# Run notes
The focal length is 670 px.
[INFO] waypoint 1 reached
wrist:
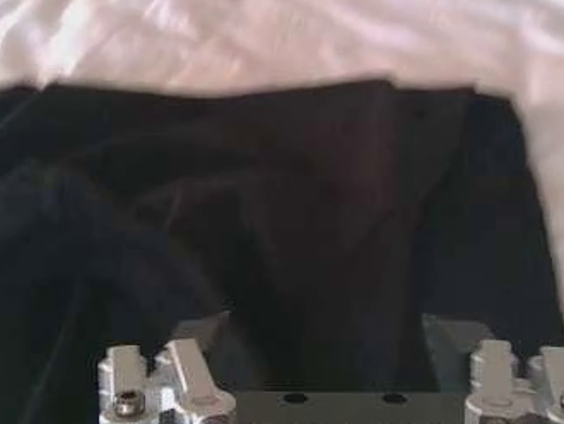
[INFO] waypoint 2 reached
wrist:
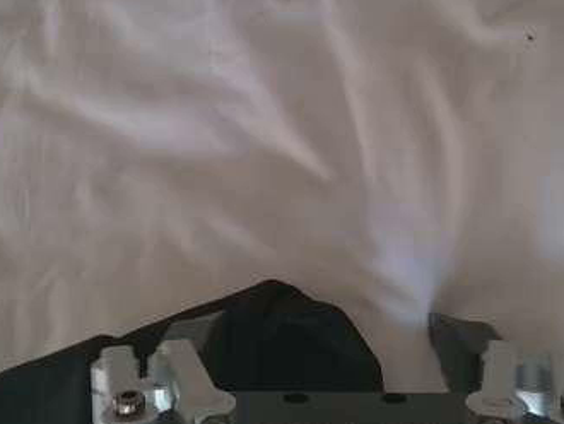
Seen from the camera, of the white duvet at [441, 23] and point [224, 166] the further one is point [224, 166].
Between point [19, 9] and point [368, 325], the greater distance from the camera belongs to point [19, 9].
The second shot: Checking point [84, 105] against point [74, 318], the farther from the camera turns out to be point [84, 105].
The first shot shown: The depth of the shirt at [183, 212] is 13.7 inches.
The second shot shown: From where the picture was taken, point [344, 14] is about 12.4 inches away.
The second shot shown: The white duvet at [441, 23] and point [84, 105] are 10.0 inches apart.
